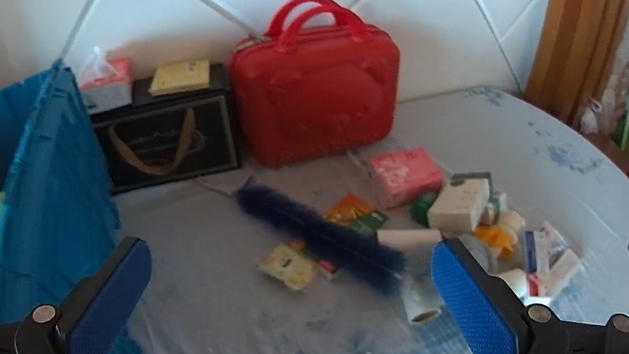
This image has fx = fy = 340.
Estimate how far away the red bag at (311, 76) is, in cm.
60.1
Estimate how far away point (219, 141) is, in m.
0.62
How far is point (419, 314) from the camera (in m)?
0.39
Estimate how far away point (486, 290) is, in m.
0.08
